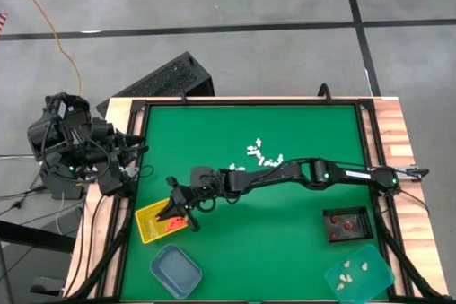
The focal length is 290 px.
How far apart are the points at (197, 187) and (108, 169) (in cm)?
25.3
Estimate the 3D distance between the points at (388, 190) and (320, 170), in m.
0.271
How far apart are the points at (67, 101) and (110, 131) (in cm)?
14.9
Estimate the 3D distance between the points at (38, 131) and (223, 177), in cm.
45.0
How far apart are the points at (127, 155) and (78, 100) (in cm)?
28.9
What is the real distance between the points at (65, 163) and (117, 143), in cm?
15.4
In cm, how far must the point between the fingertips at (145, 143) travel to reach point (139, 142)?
2.7
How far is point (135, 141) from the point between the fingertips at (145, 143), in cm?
3.3
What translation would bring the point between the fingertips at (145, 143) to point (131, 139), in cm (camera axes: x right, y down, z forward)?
-4.0, -1.2, 0.5
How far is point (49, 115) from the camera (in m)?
0.694
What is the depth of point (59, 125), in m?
0.642
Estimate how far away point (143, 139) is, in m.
0.765
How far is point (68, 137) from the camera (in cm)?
64.6
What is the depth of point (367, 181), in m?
0.872
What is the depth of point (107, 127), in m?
0.747
